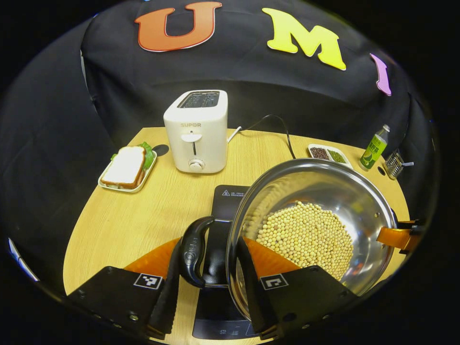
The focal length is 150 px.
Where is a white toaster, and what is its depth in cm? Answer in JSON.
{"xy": [197, 113], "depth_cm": 25.5}
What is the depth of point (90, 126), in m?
0.44
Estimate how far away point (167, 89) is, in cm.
44.1
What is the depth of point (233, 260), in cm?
11.1
